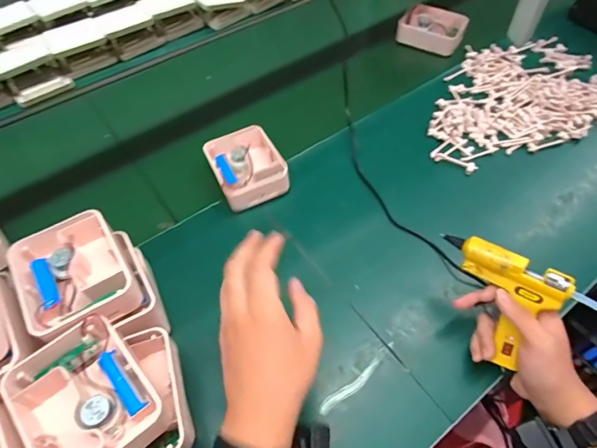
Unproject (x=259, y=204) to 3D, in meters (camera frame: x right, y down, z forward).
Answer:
(-0.060, -0.029, 0.631)

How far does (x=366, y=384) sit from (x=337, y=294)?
11.9cm

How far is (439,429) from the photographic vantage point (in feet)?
1.48

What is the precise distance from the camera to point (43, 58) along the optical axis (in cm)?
80.0

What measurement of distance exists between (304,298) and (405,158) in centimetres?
37.4

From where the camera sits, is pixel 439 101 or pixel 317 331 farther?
pixel 439 101

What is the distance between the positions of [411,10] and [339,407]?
812 millimetres

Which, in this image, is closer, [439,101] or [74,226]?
[74,226]

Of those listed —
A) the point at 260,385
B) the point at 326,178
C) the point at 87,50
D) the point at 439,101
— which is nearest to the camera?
the point at 260,385

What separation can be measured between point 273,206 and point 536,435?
1.441ft

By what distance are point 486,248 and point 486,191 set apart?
8.15 inches

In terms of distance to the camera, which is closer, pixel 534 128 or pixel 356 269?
pixel 356 269

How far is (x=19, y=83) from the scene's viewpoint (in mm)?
787

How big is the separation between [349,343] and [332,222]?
0.609ft

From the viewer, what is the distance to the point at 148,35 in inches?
34.73

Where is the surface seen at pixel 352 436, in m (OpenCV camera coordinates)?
(0.062, 0.241, 0.449)

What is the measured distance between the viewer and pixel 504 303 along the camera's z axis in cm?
42.9

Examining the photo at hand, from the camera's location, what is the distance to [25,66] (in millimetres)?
788

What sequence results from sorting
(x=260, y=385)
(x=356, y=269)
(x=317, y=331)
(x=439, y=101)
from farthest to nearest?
1. (x=439, y=101)
2. (x=356, y=269)
3. (x=317, y=331)
4. (x=260, y=385)

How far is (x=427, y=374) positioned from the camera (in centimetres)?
47.7

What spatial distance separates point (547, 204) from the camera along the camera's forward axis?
2.002ft

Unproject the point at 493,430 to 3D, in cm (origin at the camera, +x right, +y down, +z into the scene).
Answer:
(31.0, 32.8, 61.5)

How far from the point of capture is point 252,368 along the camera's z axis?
0.34 meters
